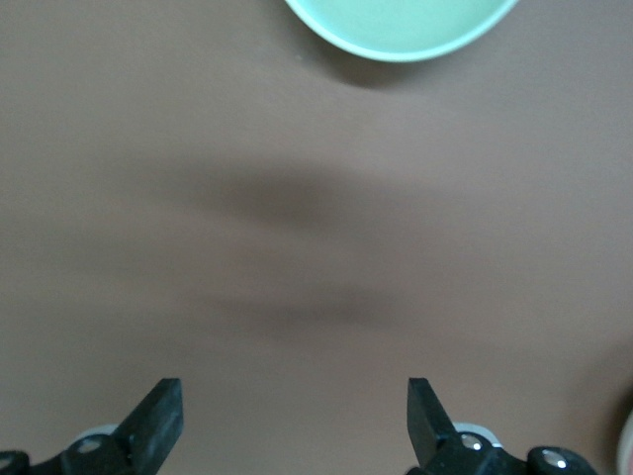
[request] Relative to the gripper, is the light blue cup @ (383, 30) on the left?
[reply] no
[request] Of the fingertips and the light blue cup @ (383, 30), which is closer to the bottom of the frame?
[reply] the fingertips
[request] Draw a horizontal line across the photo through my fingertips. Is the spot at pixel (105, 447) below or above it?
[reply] below
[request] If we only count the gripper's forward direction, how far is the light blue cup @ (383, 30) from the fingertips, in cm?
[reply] about 6 cm
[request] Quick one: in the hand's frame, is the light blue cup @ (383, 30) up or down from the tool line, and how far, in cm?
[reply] 18 cm up
